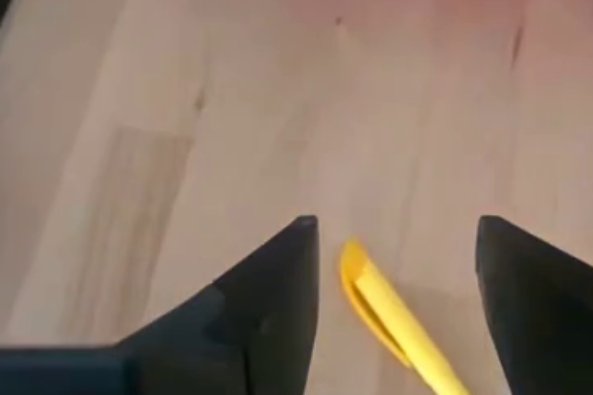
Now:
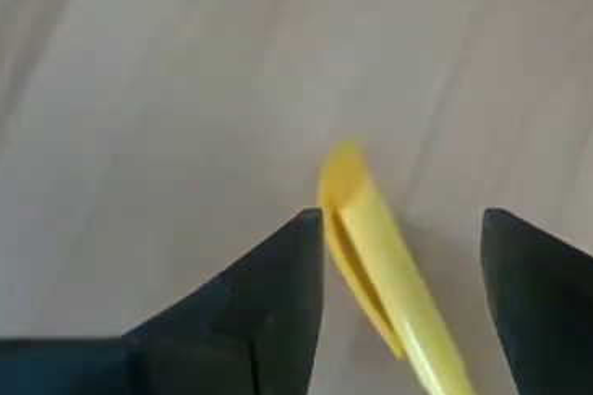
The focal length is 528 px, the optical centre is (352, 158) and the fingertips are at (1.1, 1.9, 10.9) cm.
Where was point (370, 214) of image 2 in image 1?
[374, 282]
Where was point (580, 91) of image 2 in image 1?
[496, 181]
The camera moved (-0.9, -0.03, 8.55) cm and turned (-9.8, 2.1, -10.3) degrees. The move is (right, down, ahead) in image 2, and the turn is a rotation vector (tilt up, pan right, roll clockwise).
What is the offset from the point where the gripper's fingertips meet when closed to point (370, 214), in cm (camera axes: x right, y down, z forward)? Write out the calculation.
In image 1: (374, 282)
Lens distortion: small
Corrected for the turn = (374, 282) rotated by (9.8, -2.1, 10.3) degrees = (340, 190)
Shift in x = 340 − 370 = -30 px
Pixels from centre = 340 − 352 = -12 px
Depth = (focal length × move right − pixels from centre × move ahead) / shift = (528 × (-0.9) − (-12) × 8.55) / (-30) = (-475.2 − (-102.6)) / (-30) = -372.6 / (-30) = 12.4 cm
Right of the camera = (x − centre x) × depth / focal length = (370 − 352) × 12.4 / 528 = 0.4 cm
Down from the camera = (y − centre y) × depth / focal length = (214 − 158) × 12.4 / 528 = 1.3 cm
From the fingertips = (right, down, depth) − fingertips = (0.4, 1.3, 12.4) − (1.1, 1.9, 10.9) = (-0.7, -0.6, 1.5) cm
If I closed now, would that point be between the fingertips? no
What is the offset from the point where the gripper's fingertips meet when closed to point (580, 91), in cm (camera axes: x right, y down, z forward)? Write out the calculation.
In image 1: (496, 181)
Lens distortion: small
Corrected for the turn = (496, 181) rotated by (9.8, -2.1, 10.3) degrees = (478, 115)
Shift in x = 478 − 580 = -102 px
Pixels from centre = 478 − 352 = 126 px
Depth = (focal length × move right − pixels from centre × move ahead) / shift = (528 × (-0.9) − 126 × 8.55) / (-102) = (-475.2 − 1077.3) / (-102) = -1552.5 / (-102) = 15.2 cm
Right of the camera = (x − centre x) × depth / focal length = (580 − 352) × 15.2 / 528 = 6.6 cm
Down from the camera = (y − centre y) × depth / focal length = (91 − 158) × 15.2 / 528 = -1.9 cm
From the fingertips = (right, down, depth) − fingertips = (6.6, -1.9, 15.2) − (1.1, 1.9, 10.9) = (5.5, -3.8, 4.3) cm
If I closed now, would that point be between the fingertips? no
